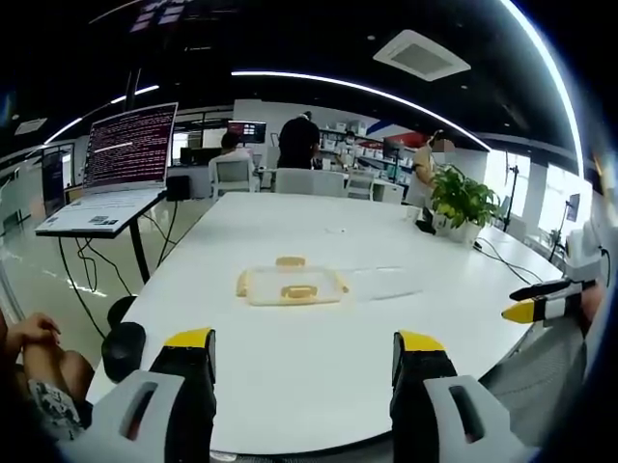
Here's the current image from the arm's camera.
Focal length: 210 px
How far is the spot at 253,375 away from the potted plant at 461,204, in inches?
36.1
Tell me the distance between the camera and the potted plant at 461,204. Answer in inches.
26.4
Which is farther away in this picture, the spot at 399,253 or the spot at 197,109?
spot at 197,109
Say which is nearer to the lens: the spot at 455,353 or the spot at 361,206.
spot at 455,353
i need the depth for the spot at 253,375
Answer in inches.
8.0
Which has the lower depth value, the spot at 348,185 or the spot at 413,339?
spot at 413,339
